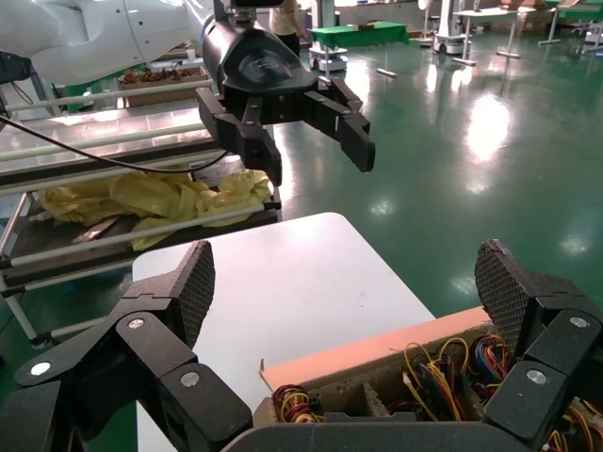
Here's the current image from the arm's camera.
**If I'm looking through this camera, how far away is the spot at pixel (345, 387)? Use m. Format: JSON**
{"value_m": 0.419}

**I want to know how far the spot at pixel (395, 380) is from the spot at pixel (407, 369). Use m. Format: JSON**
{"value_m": 0.024}

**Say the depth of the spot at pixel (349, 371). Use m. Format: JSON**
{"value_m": 0.424}

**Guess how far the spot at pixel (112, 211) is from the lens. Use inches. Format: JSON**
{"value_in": 62.4}

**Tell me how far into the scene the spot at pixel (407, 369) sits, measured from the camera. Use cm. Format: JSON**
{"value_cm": 41.8}

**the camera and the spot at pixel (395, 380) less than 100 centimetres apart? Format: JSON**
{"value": true}

